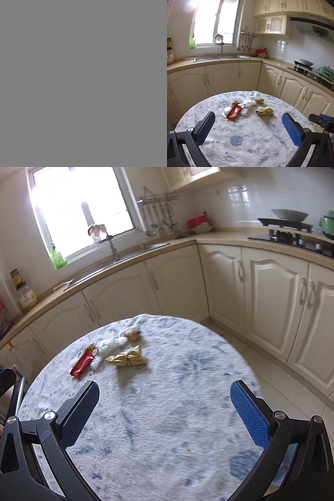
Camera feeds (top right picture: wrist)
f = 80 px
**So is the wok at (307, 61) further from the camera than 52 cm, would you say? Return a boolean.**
True

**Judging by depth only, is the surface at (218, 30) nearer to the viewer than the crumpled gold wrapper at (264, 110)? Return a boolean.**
False

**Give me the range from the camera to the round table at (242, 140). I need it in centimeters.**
20 cm.

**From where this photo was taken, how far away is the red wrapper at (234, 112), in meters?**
0.29 m.

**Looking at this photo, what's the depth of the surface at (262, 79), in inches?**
54 in.

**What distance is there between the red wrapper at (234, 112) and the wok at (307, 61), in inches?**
45 in.

